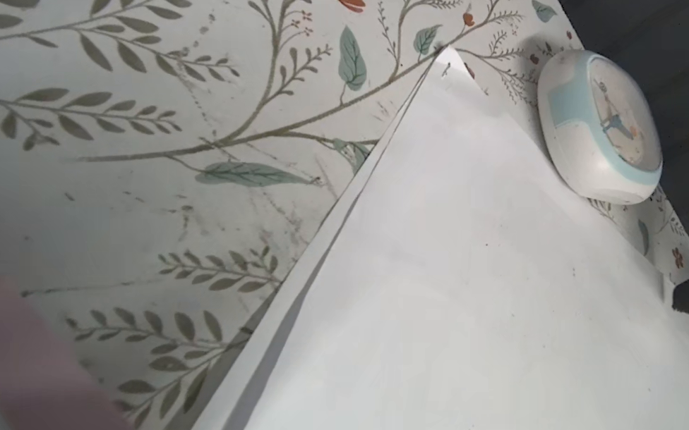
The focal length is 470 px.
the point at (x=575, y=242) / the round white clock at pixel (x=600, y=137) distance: 6 cm.
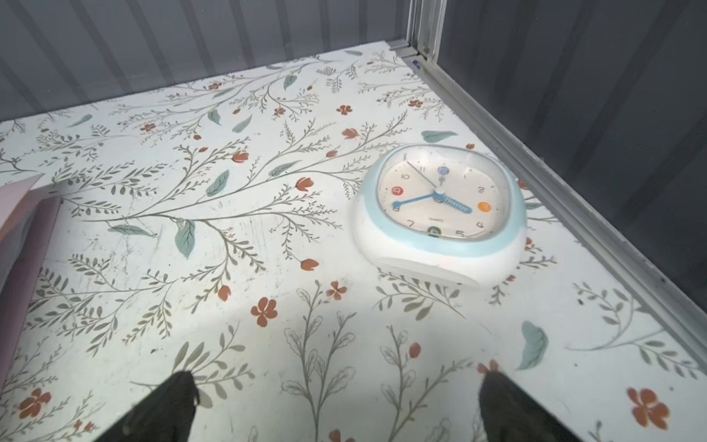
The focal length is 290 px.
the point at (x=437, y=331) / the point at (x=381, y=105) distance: 22 cm.
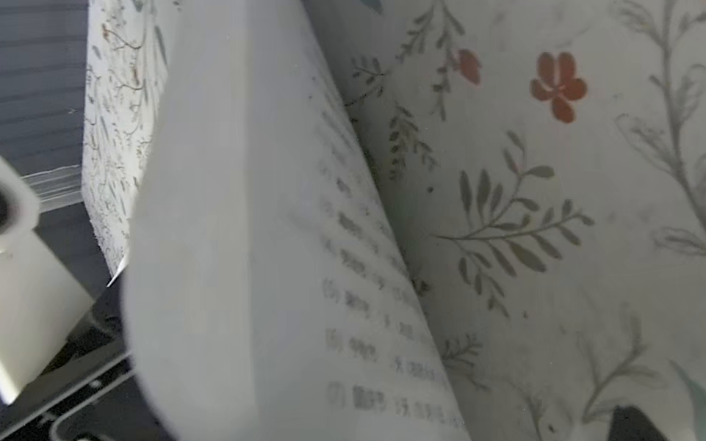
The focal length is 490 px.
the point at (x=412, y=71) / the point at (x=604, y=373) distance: 11 cm.
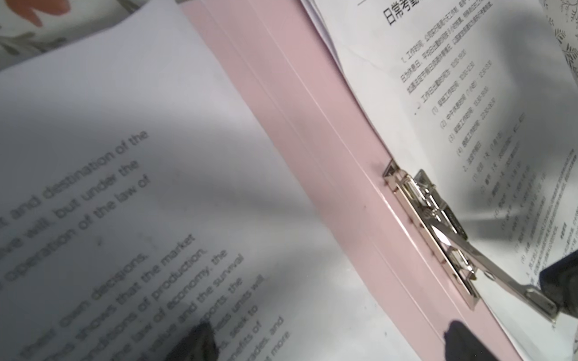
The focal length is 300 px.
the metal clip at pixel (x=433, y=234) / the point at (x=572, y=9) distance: 41 cm.
